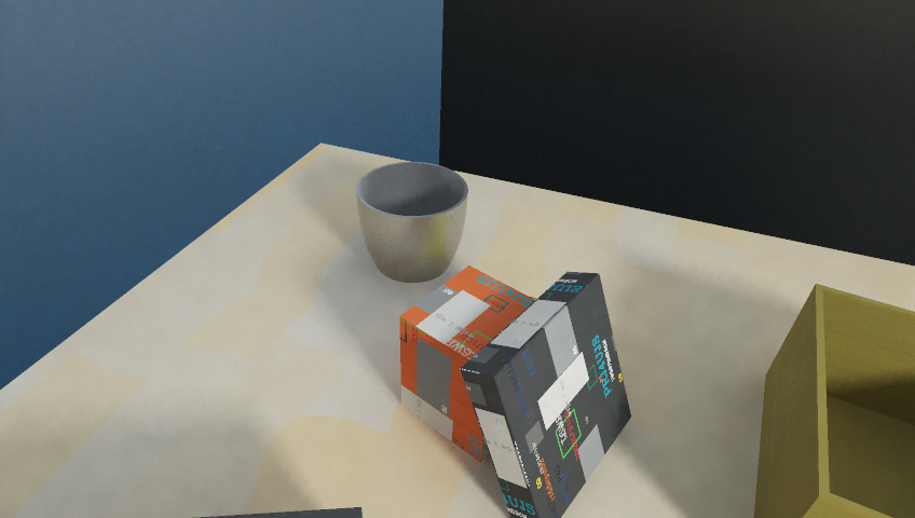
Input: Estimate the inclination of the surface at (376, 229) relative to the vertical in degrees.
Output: about 2°
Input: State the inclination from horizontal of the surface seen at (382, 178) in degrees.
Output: about 89°
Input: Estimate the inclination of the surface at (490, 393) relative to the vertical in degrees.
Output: about 0°
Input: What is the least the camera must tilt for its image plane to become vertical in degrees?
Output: about 37°
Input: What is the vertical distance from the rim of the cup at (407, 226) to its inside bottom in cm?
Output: about 5.1 cm
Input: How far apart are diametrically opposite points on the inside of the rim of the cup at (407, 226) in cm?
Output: about 6.5 cm
